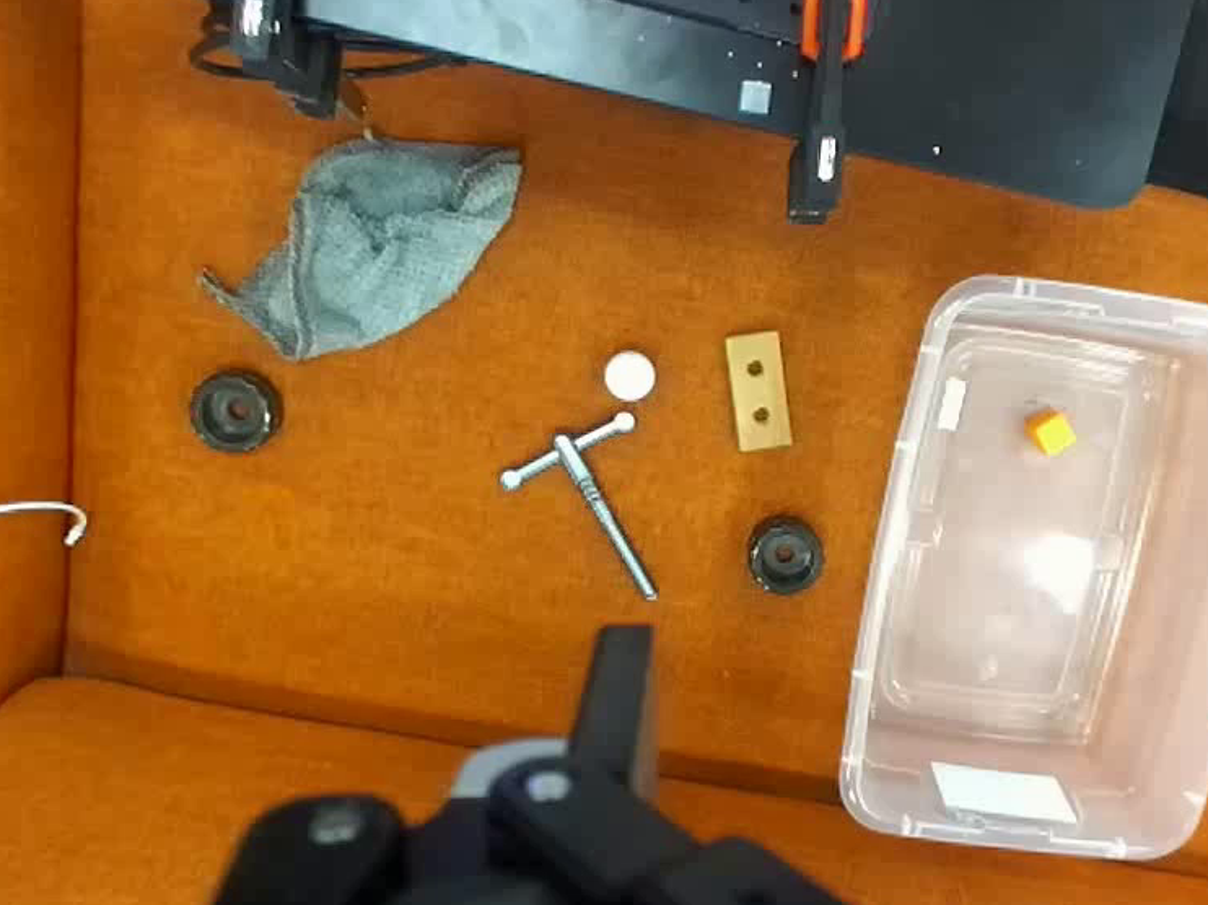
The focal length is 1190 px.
> Which should a helper touch first if told to work through the objects from left to right in this photo, the yellow cube near (x=1052, y=432) or the wooden block near (x=757, y=393)?
the wooden block
> After a quarter turn counterclockwise, is the yellow cube near (x=1052, y=432) above or below the wooden block near (x=757, y=393)?
above
